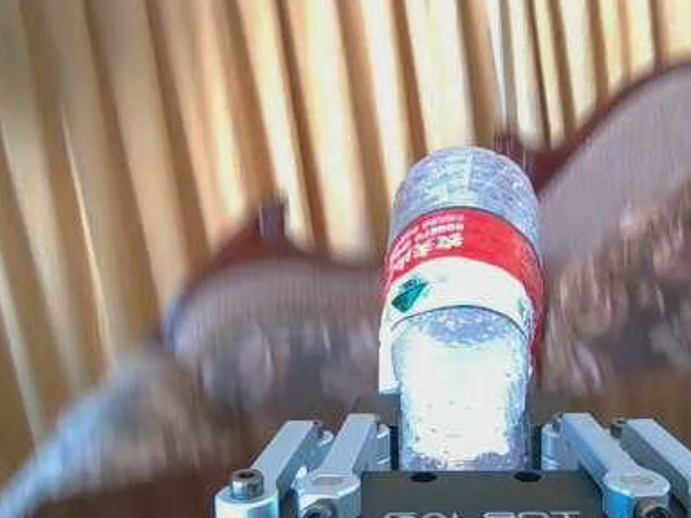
* **pixel <266, 29> distance to camera:** 2.11 meters
* **pixel <403, 2> compared to pixel <318, 343>, nearer:** pixel <318, 343>
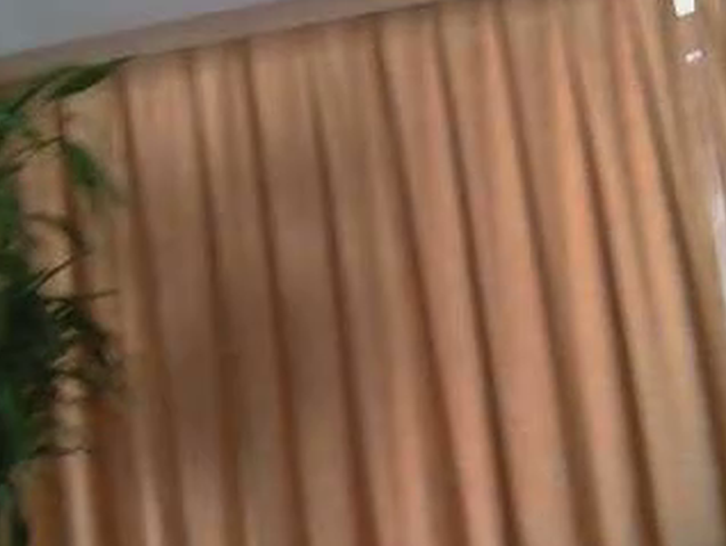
* **pixel <535, 26> distance to camera:** 2.51 meters
